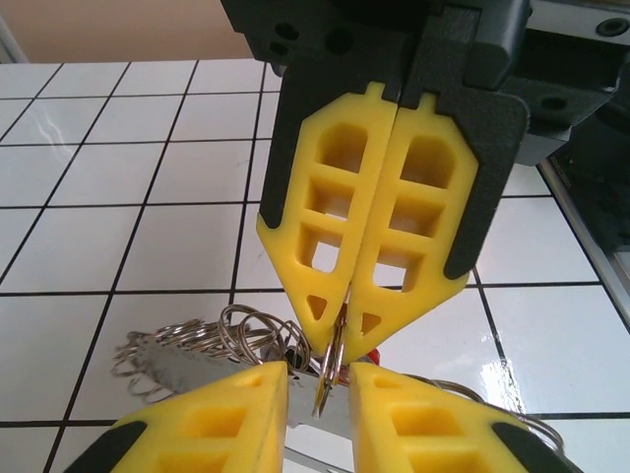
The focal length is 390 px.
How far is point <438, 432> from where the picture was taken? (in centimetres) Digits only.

7.2

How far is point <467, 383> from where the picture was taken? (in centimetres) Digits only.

26.5

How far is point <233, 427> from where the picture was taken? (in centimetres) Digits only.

7.3

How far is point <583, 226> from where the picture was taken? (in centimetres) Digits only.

35.1

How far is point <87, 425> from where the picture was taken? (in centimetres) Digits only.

25.4

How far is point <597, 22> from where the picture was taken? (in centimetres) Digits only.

8.8

